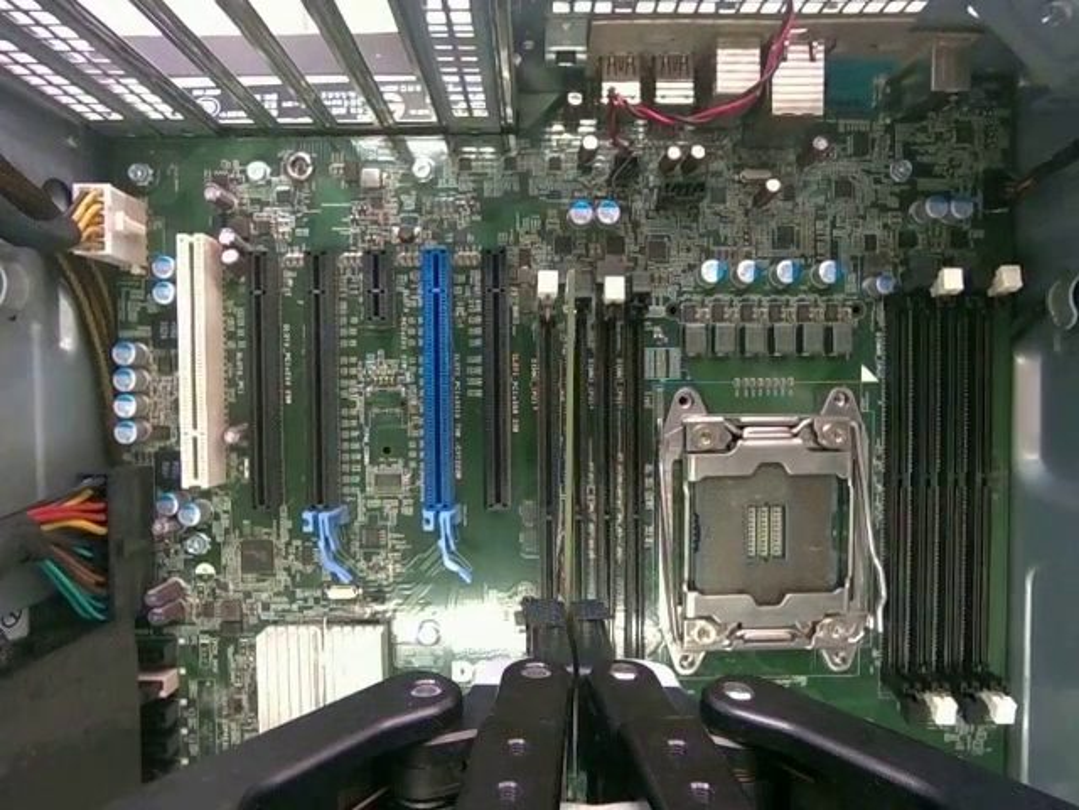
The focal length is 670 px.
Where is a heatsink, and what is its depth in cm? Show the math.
Pixel: (322, 667)
Edge pixels: (256, 678), (392, 669)
Apparent span = √((392 − 256)² + (678 − 669)²) = 136 px
Physical span ≈ 4.7 cm
Depth = focal length × physical span ÷ apparent span = 670 × 4.7 ÷ 136 = 23.2 cm
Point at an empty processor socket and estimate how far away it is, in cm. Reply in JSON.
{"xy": [767, 532], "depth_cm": 23.5}
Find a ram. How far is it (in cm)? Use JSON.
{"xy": [570, 456], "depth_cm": 23.0}
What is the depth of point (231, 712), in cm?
23.7
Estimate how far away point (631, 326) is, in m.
0.23
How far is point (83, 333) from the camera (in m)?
0.23
